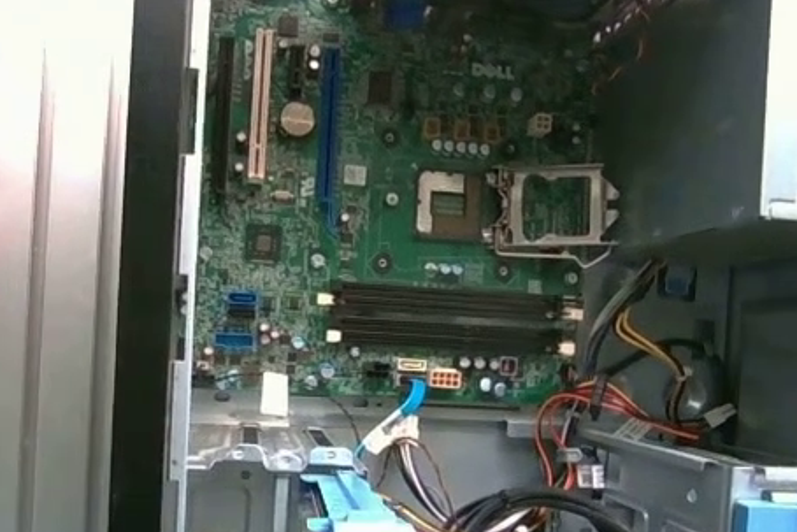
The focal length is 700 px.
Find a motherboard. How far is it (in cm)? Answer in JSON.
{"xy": [404, 208], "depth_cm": 42.7}
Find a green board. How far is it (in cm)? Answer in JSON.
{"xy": [420, 88], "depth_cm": 42.5}
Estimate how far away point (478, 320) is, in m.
0.428
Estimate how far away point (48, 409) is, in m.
0.424
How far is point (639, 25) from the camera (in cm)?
39.7
